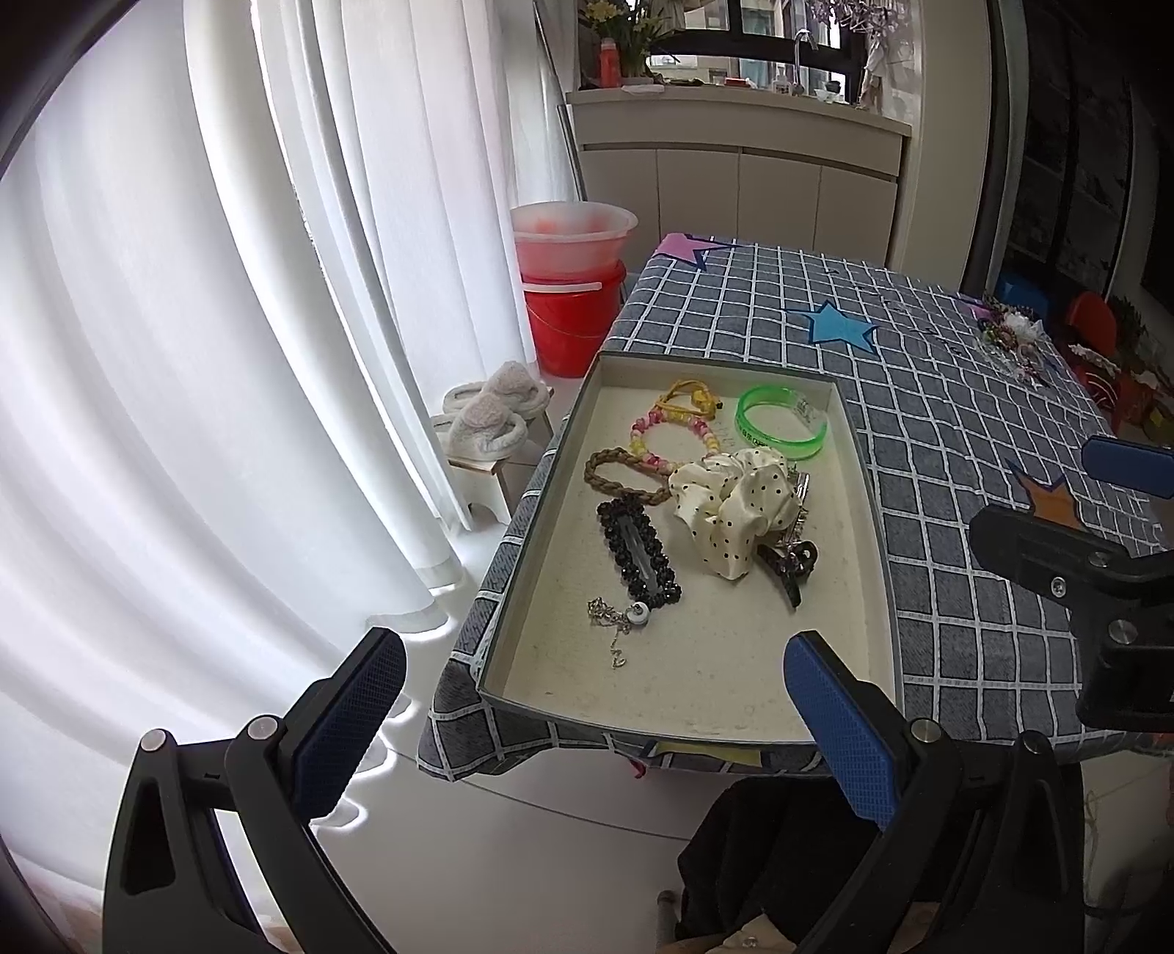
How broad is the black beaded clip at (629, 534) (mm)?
29

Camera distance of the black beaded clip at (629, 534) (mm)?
281

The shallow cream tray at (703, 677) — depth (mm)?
226

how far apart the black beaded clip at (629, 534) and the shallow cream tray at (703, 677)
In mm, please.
99

